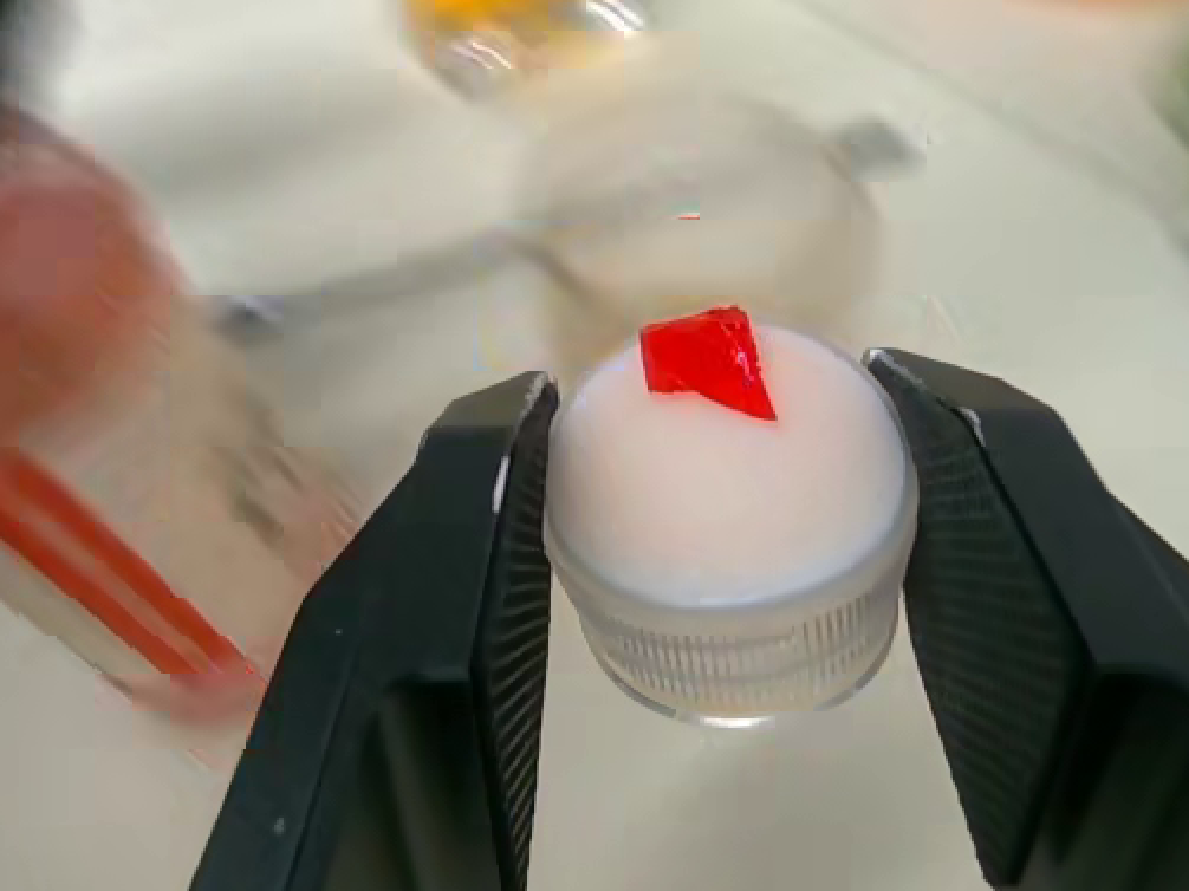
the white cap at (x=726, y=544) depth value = 0.08 meters.
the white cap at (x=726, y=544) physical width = 0.03 meters.
